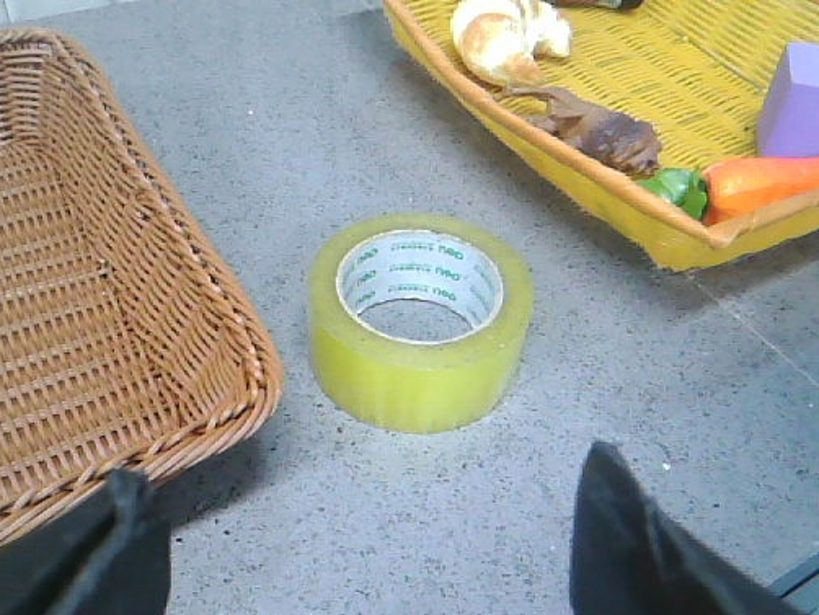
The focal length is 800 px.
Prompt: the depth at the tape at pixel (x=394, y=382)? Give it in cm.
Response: around 36.2 cm

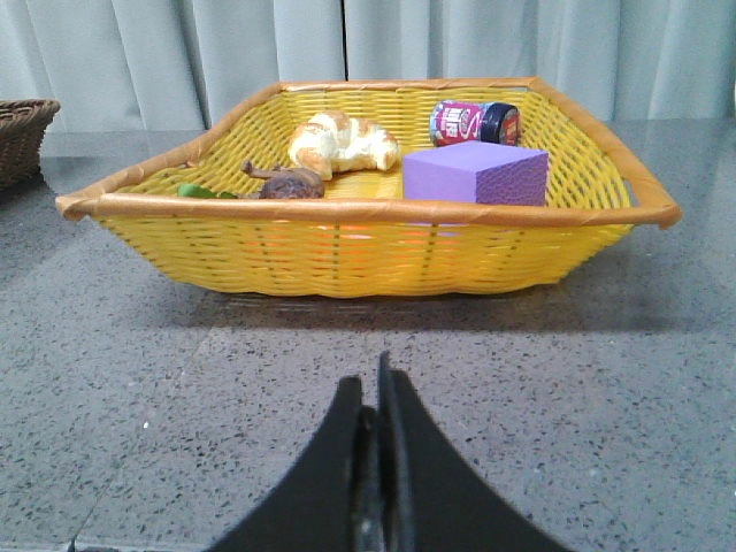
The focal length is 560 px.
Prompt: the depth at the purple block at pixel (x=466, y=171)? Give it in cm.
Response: around 29.2 cm

